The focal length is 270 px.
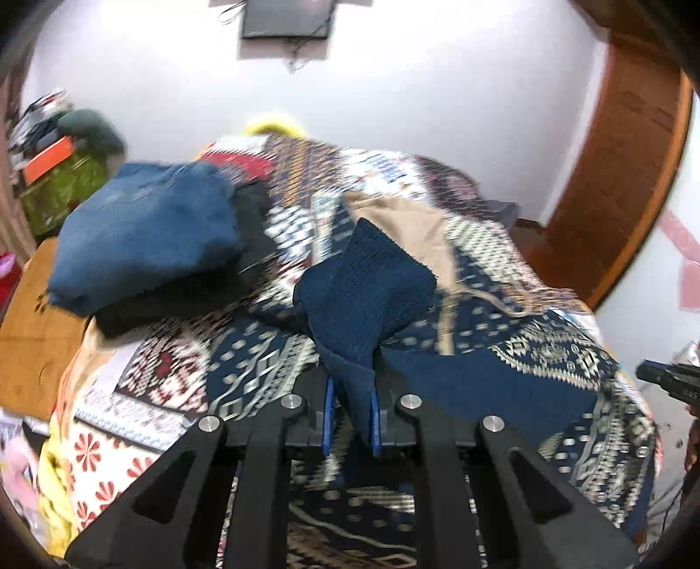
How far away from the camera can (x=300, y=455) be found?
0.210 feet

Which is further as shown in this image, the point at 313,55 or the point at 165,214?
the point at 313,55

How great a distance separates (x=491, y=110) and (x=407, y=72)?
0.567 meters

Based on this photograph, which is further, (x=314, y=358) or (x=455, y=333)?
(x=455, y=333)

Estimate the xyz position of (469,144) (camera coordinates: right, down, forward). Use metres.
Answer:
(0.692, -0.806, 1.331)

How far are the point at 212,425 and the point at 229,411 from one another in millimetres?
136

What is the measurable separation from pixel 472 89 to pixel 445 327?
144.5 centimetres

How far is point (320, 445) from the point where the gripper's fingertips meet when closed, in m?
0.068

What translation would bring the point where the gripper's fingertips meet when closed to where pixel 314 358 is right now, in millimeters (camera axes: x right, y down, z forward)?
(-34, 36, 108)

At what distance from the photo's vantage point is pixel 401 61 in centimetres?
95.3

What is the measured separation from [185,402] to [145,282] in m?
0.114

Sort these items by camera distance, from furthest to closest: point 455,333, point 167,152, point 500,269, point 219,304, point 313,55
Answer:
1. point 167,152
2. point 313,55
3. point 500,269
4. point 455,333
5. point 219,304

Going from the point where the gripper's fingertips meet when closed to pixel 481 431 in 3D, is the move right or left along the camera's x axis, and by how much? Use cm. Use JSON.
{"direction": "right", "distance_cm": 3.7}

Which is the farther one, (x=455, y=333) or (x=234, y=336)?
(x=455, y=333)

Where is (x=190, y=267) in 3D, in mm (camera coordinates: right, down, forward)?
(-132, -12, 191)

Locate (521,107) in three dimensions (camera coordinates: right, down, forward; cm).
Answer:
(104.4, -106.9, 114.9)

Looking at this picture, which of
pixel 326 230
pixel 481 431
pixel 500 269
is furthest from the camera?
pixel 500 269

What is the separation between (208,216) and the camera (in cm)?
19.9

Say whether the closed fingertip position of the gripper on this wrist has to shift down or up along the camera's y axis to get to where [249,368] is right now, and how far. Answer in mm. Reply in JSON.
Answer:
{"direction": "down", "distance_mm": 41}

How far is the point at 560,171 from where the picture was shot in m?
1.498

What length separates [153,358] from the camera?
0.218m

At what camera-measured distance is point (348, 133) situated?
1.213m

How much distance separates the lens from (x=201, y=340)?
0.862ft

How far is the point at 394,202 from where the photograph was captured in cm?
42.7

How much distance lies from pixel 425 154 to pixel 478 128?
14.92 inches

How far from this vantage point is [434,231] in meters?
0.335

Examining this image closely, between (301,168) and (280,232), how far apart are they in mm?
224
